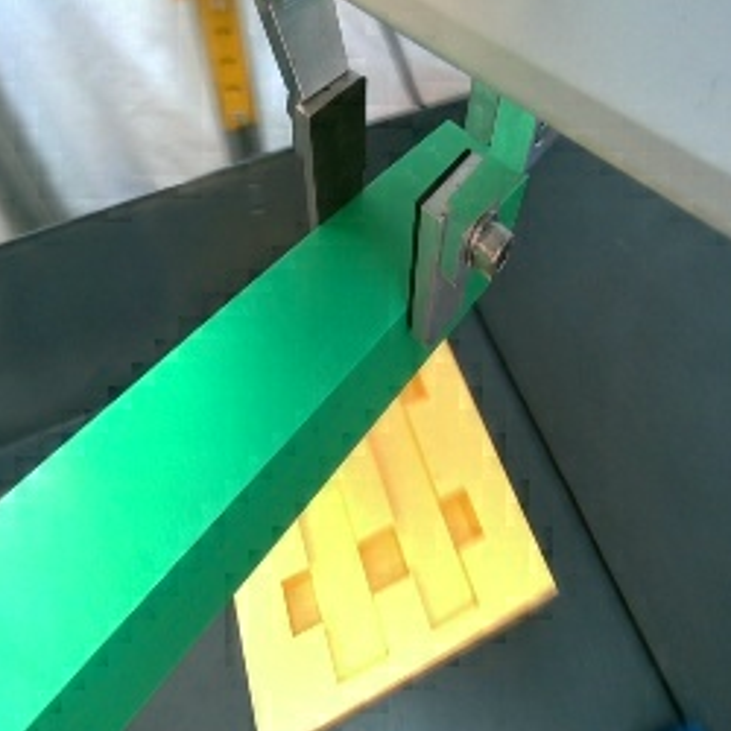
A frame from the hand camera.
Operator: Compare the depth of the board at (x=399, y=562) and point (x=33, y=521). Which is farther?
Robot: the board at (x=399, y=562)
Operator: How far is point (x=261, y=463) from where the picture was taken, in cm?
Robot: about 11.5 cm
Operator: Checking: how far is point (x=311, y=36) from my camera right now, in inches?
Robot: about 5.1 in
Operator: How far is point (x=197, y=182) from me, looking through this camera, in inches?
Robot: about 15.4 in
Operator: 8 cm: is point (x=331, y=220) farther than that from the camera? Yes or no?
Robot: yes
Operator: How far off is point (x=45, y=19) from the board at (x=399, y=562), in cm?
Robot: about 52.0 cm
